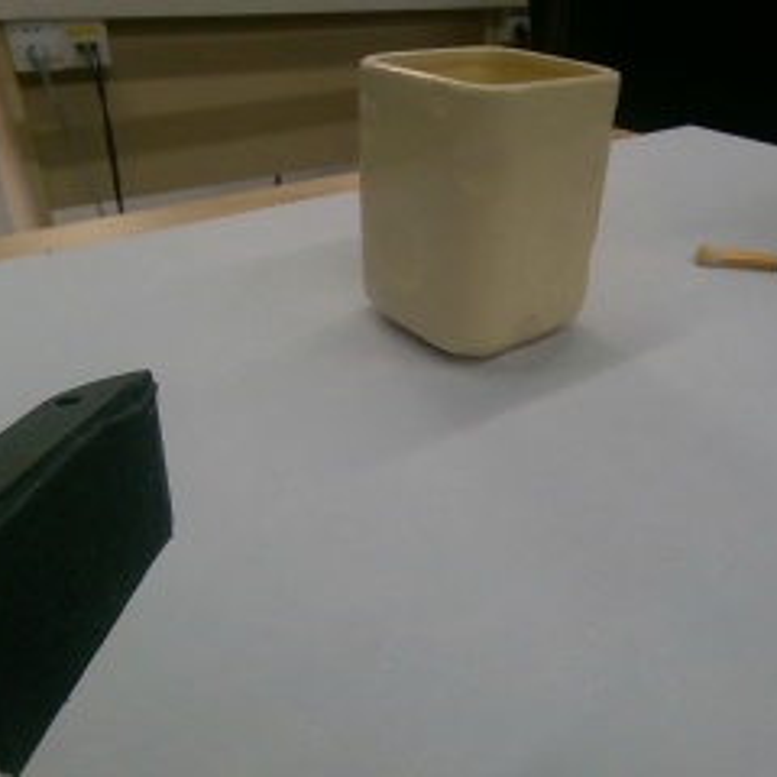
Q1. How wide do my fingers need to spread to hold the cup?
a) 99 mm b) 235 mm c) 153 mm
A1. a

